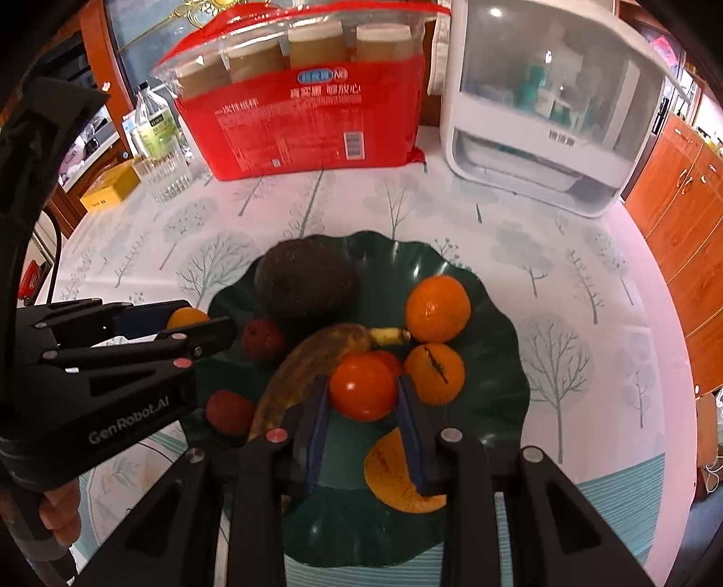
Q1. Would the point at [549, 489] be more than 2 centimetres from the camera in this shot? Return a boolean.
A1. True

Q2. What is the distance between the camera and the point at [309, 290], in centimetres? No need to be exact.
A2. 17 centimetres

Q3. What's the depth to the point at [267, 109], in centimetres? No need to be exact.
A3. 23 centimetres

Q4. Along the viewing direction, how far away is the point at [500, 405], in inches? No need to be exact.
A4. 6 inches

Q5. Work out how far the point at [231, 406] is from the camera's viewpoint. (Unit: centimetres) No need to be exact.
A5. 15 centimetres

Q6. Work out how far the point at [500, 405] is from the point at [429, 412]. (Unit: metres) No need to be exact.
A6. 0.09 metres

